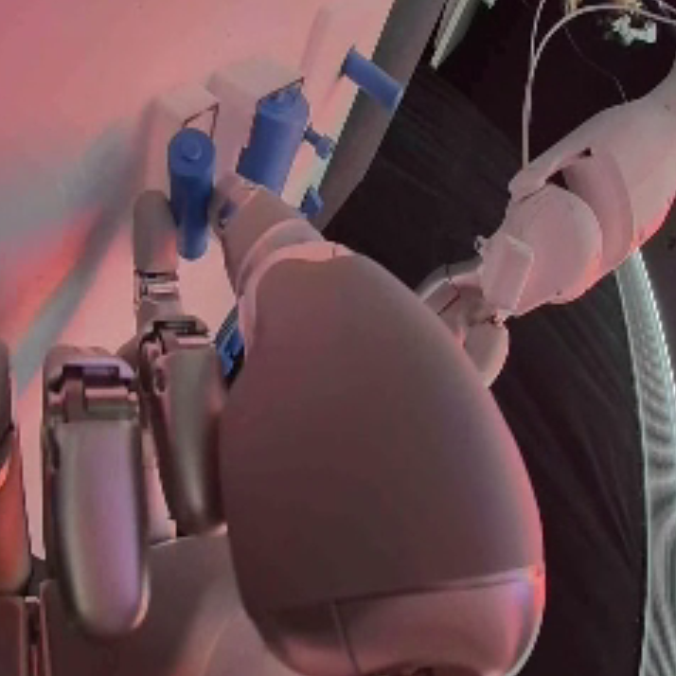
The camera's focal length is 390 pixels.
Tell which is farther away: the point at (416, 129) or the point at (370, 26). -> point at (416, 129)
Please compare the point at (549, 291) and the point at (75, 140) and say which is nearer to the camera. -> point at (75, 140)
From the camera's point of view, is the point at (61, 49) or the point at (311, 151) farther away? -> point at (311, 151)
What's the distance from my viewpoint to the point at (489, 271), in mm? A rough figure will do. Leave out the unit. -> 355
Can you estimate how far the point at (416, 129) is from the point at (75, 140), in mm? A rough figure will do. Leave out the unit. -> 1945
